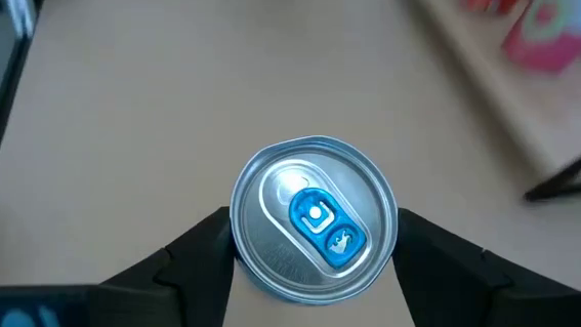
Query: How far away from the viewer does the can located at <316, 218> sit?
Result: 3.7 inches
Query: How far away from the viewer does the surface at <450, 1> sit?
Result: 16.6 inches
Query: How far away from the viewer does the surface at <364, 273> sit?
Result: 3.6 inches
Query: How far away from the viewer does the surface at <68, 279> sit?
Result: 10.0 inches
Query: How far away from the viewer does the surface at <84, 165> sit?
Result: 12.5 inches
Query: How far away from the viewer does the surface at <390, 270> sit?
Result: 10.9 inches
